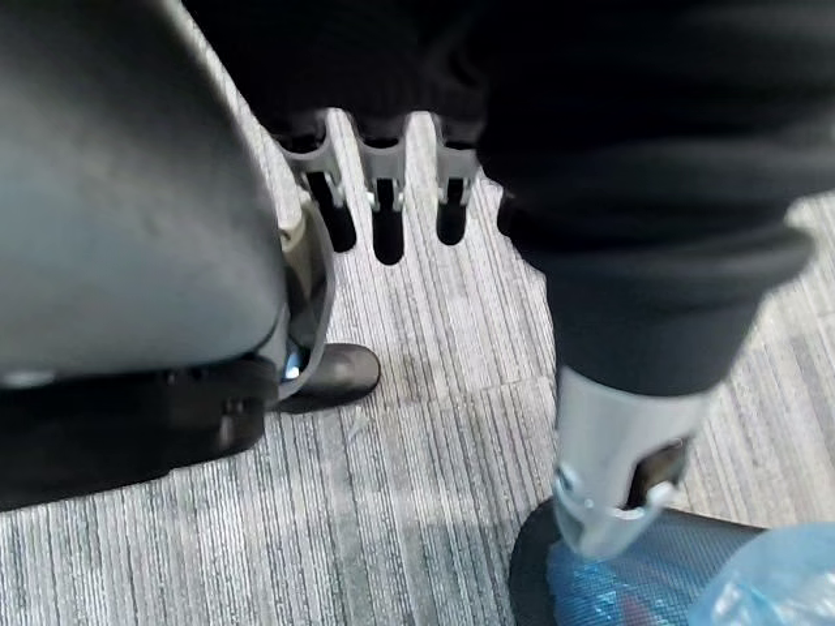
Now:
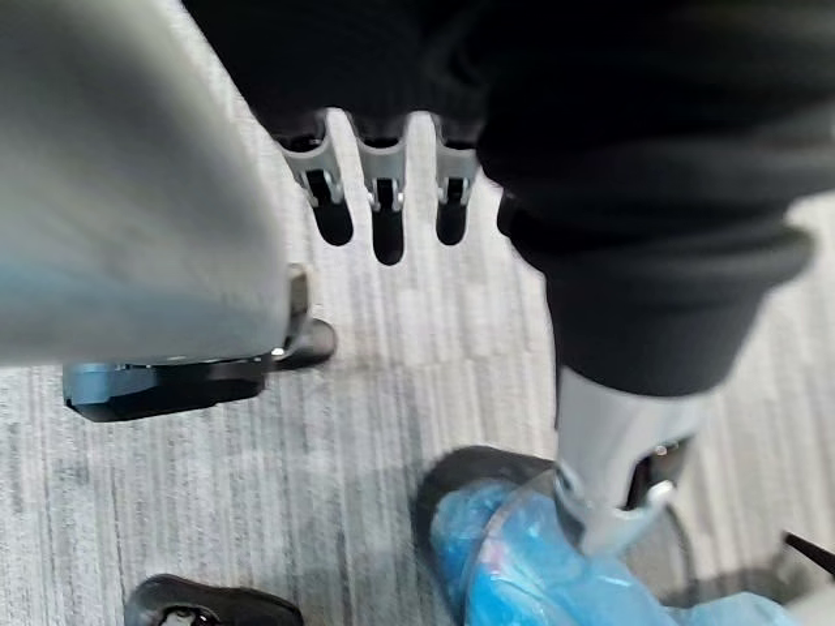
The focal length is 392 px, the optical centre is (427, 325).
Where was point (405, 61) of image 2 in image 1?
on the gripper
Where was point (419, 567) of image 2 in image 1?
out of view
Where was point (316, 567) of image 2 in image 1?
out of view
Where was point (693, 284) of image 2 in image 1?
on the gripper
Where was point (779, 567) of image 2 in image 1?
out of view
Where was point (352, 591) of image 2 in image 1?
out of view
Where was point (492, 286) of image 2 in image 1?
hidden
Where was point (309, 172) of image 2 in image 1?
on the gripper
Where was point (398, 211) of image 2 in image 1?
on the gripper
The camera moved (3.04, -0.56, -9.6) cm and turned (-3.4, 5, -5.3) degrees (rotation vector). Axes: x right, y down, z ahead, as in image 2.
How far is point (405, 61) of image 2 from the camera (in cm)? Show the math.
Same point in image 1: it moves with the camera, so can't triangulate
Depth by eye ≈ 5.5 cm
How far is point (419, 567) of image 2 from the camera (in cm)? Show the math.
Same point in image 1: out of view, so can't triangulate
Depth by eye ≈ 51.1 cm
